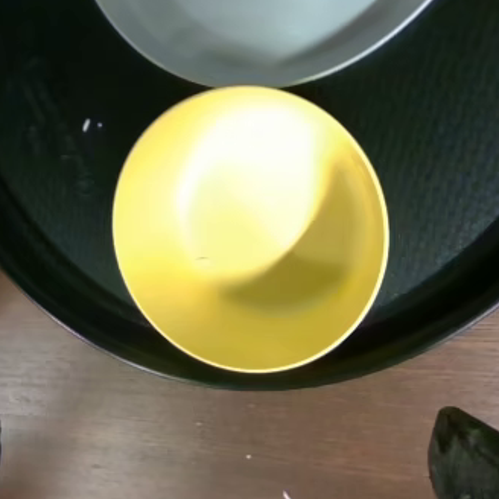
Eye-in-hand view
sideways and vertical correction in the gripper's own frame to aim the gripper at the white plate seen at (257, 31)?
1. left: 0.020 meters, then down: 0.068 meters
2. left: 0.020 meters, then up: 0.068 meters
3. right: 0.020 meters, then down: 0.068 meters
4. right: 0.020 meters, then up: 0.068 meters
4
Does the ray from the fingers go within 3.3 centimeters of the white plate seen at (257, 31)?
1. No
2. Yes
1
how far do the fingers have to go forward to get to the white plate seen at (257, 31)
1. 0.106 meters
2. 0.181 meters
2
